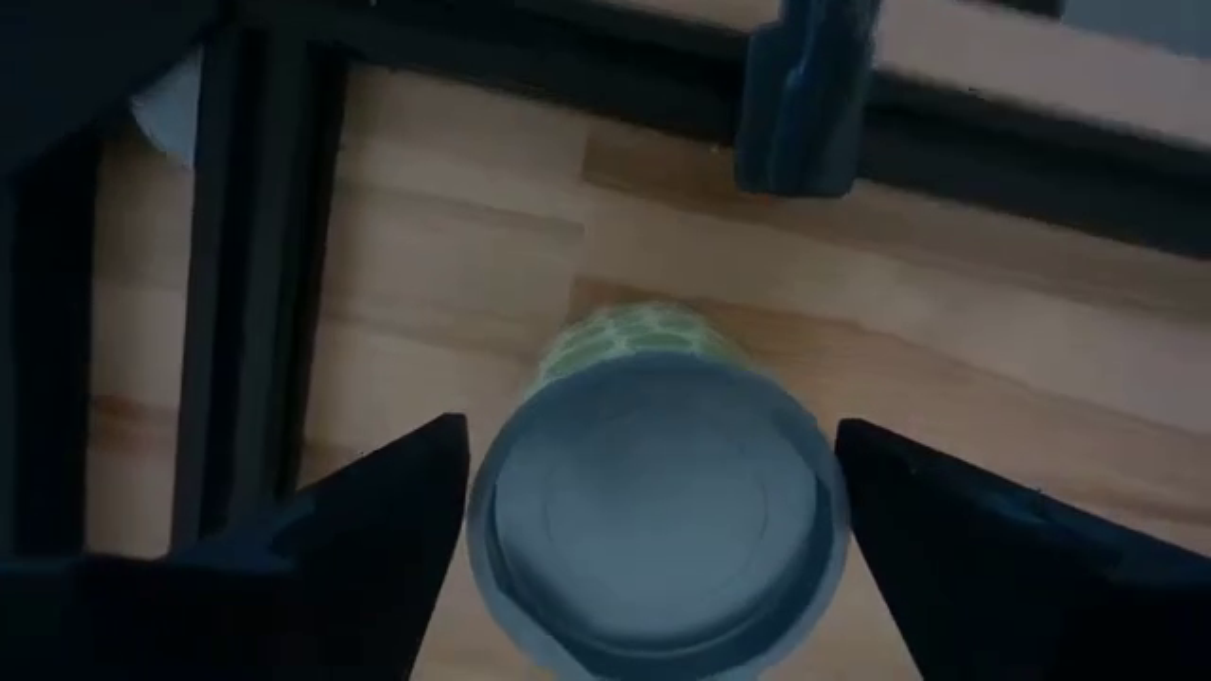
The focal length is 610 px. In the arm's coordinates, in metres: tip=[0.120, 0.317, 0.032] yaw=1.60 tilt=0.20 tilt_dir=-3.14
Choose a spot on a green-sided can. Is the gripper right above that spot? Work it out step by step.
Green-sided can: at (655, 509)
Where the gripper would land: (665, 452)
Offset right in the picture: about -0.002 m
Offset up in the picture: about -0.008 m
Picture right, in the arm's axes = (cos(yaw), sin(yaw)) = (cos(1.60), sin(1.60)) = (-0.029, 1.000)
Picture up, in the arm's axes = (-sin(yaw), cos(yaw)) = (-1.000, -0.029)
Move = offset right * picture right + offset up * picture up = -0.002 * (-0.029, 1.000) + (-0.008) * (-1.000, -0.029) = (0.008, -0.002) m
Target = tip + move = (0.120, 0.317) + (0.008, -0.002) = (0.128, 0.315) m
Length of the move = sqrt(0.008^2 + (-0.002)^2) = 0.008 m
Lined up (within 0.02 m)? 0.008 < 0.02, so yes
